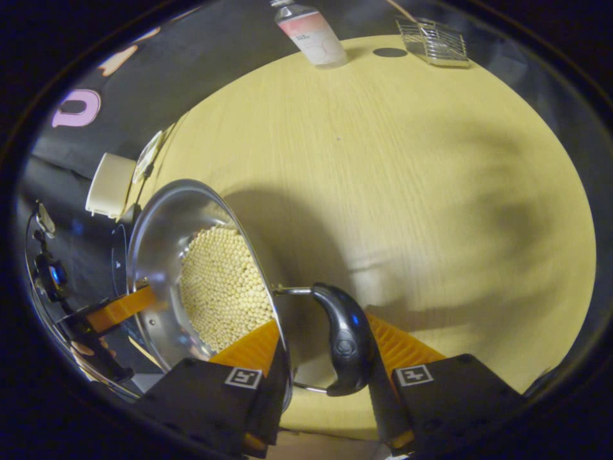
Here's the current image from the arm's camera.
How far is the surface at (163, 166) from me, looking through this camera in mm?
Looks like 385 millimeters.
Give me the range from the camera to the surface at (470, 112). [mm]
It's 128 millimeters away.
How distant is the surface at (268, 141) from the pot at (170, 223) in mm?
My estimate is 171 millimeters.
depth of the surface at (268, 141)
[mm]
About 232 millimeters.
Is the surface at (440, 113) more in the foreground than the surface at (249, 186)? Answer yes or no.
Yes.
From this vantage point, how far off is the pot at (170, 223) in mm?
Looks like 222 millimeters.
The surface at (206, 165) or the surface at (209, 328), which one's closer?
the surface at (209, 328)
